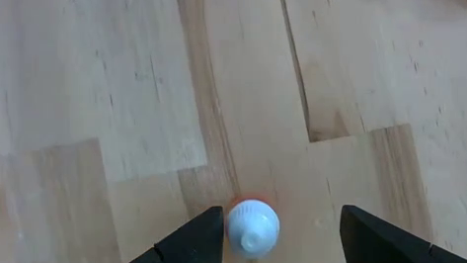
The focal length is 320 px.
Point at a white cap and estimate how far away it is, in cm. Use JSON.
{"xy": [253, 218], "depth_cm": 10.0}
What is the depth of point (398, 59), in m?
0.137
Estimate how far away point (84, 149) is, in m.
0.135
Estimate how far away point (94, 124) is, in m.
0.136
